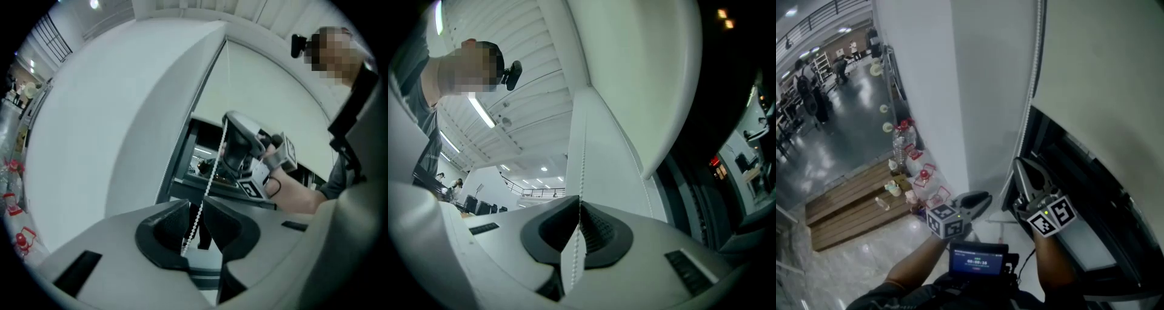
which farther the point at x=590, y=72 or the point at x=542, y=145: point at x=542, y=145
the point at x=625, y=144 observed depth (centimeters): 29
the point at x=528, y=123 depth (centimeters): 160
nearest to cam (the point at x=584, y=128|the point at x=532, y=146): point at x=584, y=128
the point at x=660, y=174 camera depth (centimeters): 18
